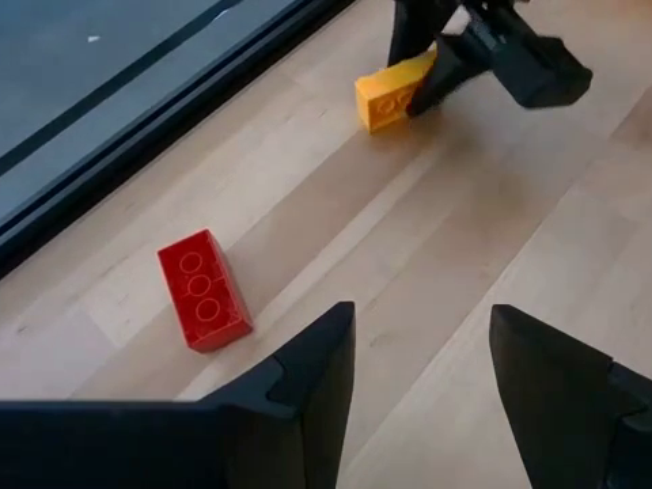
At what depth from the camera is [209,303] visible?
251mm

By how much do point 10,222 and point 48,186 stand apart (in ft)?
0.102

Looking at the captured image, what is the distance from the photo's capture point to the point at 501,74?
222mm

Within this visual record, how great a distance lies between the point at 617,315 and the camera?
0.761 feet

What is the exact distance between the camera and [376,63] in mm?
348

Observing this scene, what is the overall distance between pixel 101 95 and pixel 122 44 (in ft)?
0.952

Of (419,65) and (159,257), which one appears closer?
(159,257)

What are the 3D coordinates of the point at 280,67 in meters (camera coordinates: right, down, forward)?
(-0.035, -0.142, 0.359)

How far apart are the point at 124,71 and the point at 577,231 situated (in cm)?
178.6

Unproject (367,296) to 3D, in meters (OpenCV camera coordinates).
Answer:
(0.025, 0.031, 0.261)

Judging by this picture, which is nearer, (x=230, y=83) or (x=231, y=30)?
(x=230, y=83)

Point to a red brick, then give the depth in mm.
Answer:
[205, 288], 255 mm

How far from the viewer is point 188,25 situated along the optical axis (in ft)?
5.873

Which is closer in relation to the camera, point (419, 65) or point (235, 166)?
point (419, 65)

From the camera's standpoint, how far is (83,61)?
5.810ft

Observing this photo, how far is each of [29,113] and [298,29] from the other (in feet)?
5.542

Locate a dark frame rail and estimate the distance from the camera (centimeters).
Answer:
(129, 169), 32.4 centimeters

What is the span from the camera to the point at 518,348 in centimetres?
8.3

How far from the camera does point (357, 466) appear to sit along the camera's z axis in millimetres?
221
